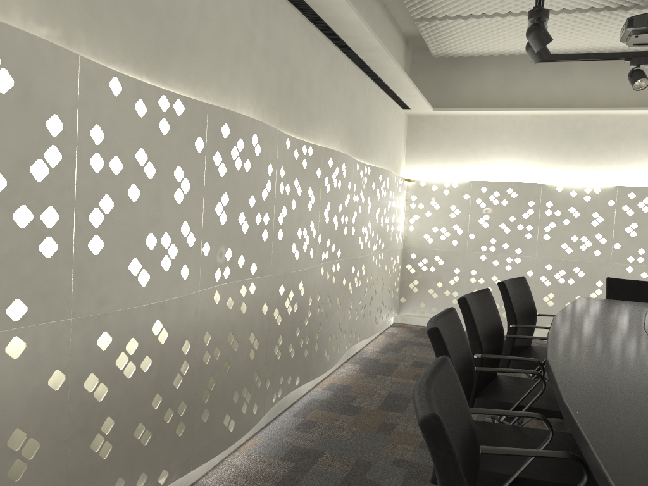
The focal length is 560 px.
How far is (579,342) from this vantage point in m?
1.97

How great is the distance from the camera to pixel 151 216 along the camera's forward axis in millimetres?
1674

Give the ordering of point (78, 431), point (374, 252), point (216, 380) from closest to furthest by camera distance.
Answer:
point (78, 431), point (216, 380), point (374, 252)

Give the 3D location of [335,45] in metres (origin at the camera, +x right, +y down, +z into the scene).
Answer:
(0.07, -1.15, 3.25)

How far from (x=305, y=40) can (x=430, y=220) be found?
108 inches

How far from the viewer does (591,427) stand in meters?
1.14

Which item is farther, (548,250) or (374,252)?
(548,250)

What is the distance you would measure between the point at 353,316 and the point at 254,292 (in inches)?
63.0

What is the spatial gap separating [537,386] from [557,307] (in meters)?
2.84

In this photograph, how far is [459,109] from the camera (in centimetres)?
503

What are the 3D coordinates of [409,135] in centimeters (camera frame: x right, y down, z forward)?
(83, -104, 542)

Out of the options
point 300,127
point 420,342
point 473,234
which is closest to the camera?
point 300,127

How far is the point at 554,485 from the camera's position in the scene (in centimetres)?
148

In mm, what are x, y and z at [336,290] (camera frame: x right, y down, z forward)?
(81, 295, 3507)

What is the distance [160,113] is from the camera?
1713mm

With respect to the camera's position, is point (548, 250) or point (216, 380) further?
point (548, 250)

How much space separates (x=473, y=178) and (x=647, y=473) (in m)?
4.49

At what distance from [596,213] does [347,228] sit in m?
2.59

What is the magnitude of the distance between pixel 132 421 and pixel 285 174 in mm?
1325

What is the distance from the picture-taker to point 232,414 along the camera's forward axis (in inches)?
88.4

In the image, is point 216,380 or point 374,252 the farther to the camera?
point 374,252

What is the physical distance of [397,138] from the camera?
16.5ft

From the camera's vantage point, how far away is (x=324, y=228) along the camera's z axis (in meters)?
3.20
